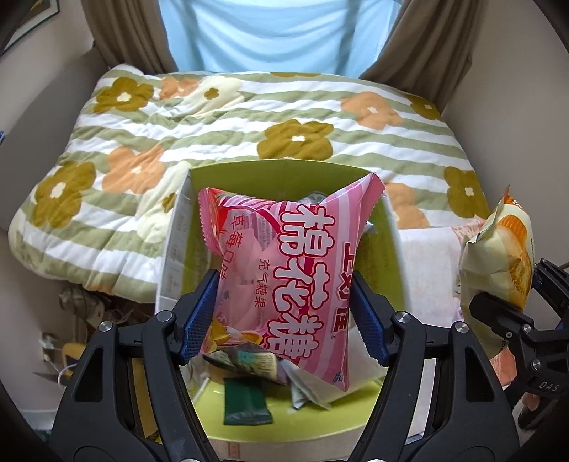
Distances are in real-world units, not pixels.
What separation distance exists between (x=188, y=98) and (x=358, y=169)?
0.862 meters

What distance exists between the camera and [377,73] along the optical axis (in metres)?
0.991

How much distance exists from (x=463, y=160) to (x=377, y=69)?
0.687 meters

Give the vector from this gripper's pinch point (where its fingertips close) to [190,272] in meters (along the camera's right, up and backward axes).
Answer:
(-0.121, -0.034, -0.124)

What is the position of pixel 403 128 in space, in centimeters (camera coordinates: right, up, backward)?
(51.6, 39.1, -80.4)

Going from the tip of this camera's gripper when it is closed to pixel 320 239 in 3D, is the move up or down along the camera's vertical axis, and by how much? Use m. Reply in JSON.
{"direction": "up", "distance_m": 0.026}

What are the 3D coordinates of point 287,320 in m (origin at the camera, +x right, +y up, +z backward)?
(0.001, -0.043, -0.085)

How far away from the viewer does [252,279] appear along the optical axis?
8.8 cm

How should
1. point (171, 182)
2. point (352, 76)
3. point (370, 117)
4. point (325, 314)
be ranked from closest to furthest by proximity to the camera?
point (325, 314)
point (171, 182)
point (370, 117)
point (352, 76)

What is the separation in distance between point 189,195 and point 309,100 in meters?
0.788

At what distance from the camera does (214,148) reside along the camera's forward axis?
0.694m

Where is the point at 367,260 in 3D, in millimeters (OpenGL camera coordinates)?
(114, -59, -289)

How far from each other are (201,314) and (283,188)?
0.235 m

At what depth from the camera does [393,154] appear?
72.1cm

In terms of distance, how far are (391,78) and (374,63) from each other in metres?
0.174

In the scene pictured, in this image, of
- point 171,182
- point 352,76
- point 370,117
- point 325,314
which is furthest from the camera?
point 352,76

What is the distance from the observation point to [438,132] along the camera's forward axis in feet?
2.678

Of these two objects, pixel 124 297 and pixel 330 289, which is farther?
pixel 124 297

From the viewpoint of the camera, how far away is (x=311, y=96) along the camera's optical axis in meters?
0.848

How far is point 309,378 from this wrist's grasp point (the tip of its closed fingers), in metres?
0.160

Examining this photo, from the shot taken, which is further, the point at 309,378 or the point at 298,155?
the point at 298,155

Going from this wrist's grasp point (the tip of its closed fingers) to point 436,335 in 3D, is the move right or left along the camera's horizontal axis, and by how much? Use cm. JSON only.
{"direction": "right", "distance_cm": 5.5}

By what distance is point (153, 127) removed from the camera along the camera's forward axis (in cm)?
71.3

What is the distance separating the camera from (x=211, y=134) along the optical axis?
2.367 feet

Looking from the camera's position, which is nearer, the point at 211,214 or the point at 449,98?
the point at 211,214

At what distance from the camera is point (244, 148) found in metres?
0.694

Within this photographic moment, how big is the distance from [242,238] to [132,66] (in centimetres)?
134.4
